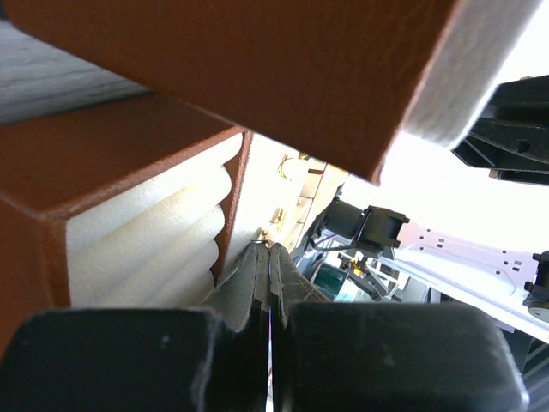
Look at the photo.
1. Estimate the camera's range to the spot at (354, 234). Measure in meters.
around 0.625 m
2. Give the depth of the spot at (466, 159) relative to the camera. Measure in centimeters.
around 26.7 cm
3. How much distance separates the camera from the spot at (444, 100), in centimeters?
around 3.5 cm
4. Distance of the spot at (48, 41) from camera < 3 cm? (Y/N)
N
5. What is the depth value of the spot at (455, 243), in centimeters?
around 53.4 cm
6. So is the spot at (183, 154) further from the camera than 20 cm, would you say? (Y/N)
N
